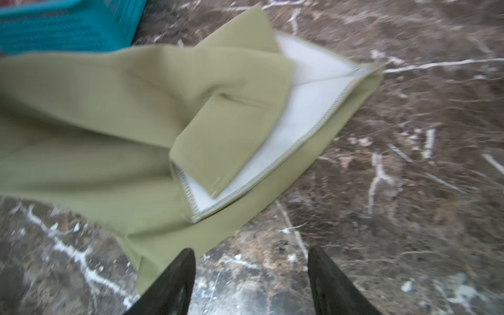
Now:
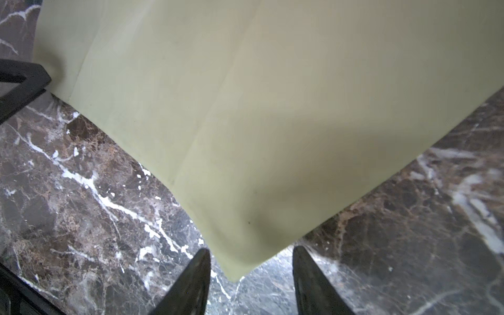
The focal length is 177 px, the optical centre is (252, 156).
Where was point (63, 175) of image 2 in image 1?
[54, 247]
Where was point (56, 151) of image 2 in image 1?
[55, 224]
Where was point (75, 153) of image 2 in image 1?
[76, 229]
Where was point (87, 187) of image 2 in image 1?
[76, 260]
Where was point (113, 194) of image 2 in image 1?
[101, 268]
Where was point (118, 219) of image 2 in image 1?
[99, 292]
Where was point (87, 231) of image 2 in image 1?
[61, 304]
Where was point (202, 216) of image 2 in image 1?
hidden
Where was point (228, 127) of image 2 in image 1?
[206, 227]
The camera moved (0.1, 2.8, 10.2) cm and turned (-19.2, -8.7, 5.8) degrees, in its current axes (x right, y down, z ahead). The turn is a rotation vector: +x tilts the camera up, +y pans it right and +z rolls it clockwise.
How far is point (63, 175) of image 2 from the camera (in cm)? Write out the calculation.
In image 1: (54, 247)
Lens distortion: small, but non-square pixels can throw off triangulation
Depth ≈ 21.0 cm
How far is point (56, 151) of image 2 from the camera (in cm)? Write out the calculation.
In image 1: (55, 224)
Lens distortion: small
Corrected for the turn = (55, 224) rotated by (19.2, 8.7, -5.8) degrees = (121, 171)
Parallax in x = 121 - 56 = 65 px
Pixels from centre = 121 - 252 = -131 px
Depth = (focal length * move right - pixels from centre * move ahead) / parallax = (177 * 0.1 - (-131) * 10.2) / 65 = (17.7 - (-1336.2)) / 65 = 1353.9 / 65 = 20.8 cm
